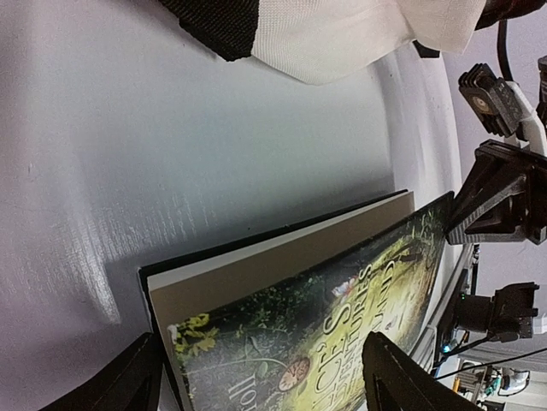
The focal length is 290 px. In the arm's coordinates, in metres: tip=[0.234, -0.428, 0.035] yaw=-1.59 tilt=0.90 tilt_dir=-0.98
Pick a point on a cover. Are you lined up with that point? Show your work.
Cover: pixel (266, 380)
Where the gripper would land if lowered vertically: (267, 347)
Gap right in the picture: about -0.008 m
Gap up in the picture: about -0.007 m
Picture right, in the arm's axes = (cos(yaw), sin(yaw)) = (cos(-1.59), sin(-1.59)) = (-0.019, -1.000)
Picture up, in the arm's axes = (-sin(yaw), cos(yaw)) = (1.000, -0.019)
Move = gap right * picture right + gap up * picture up = -0.008 * (-0.019, -1.000) + (-0.007) * (1.000, -0.019) = (-0.007, 0.008) m
Goal = tip + move = (0.234, -0.428) + (-0.007, 0.008) = (0.227, -0.420) m
Distance to move = sqrt((-0.007)^2 + 0.008^2) = 0.011 m
Lined up (within 0.02 m)? 0.011 < 0.02, so yes
